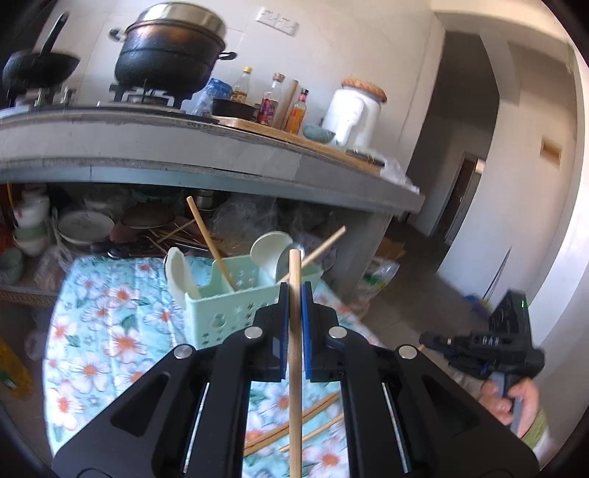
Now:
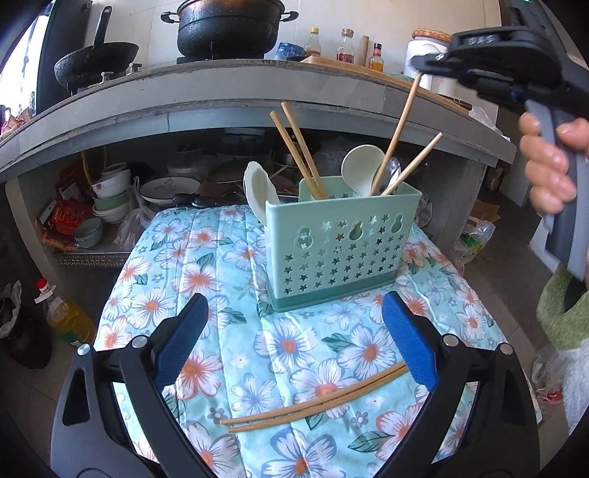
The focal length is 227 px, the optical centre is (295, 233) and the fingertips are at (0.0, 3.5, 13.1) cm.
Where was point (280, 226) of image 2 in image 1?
[199, 315]
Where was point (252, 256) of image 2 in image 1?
[169, 318]
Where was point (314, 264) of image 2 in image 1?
[227, 336]
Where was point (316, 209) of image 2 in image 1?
[228, 299]
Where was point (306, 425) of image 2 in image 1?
[245, 463]
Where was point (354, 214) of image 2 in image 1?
[261, 298]
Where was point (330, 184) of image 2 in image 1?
[239, 263]
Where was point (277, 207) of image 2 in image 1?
[196, 302]
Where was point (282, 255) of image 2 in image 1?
[200, 334]
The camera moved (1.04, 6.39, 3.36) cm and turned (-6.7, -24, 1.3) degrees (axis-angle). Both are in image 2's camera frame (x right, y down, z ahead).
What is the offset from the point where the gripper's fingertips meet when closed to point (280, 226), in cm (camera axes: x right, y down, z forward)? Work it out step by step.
Same point in image 1: (199, 315)
Lens distortion: too large to triangulate
Depth ~ 20.4 cm
Right of the camera = (x - centre x) * depth / focal length = (280 - 295) * 20.4 / 227 = -1.3 cm
Down from the camera = (y - centre y) * depth / focal length = (226 - 233) * 20.4 / 227 = -0.6 cm
Offset = (right, down, depth) - fingertips = (-1.3, -0.6, 20.4) - (0.0, 3.5, 13.1) = (-1.3, -4.1, 7.3) cm
Is that point where the fingertips would close? no
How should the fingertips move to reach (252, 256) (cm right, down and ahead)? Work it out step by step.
Same point in image 1: (169, 318)
Lens distortion: too large to triangulate
Depth ~ 33.3 cm
Right of the camera = (x - centre x) * depth / focal length = (252 - 295) * 33.3 / 227 = -6.3 cm
Down from the camera = (y - centre y) * depth / focal length = (256 - 233) * 33.3 / 227 = 3.4 cm
Offset = (right, down, depth) - fingertips = (-6.3, 3.4, 33.3) - (0.0, 3.5, 13.1) = (-6.3, -0.1, 20.2) cm
Is that point where the fingertips would close? no
